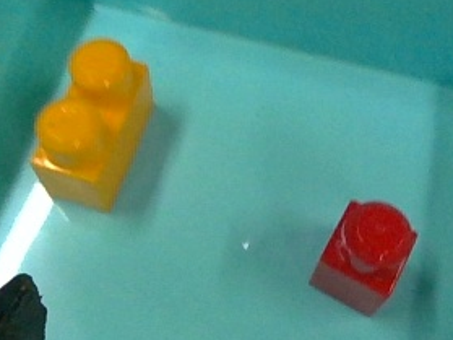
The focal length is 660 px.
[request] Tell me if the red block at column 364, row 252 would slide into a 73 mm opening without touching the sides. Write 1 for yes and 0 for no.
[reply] 1
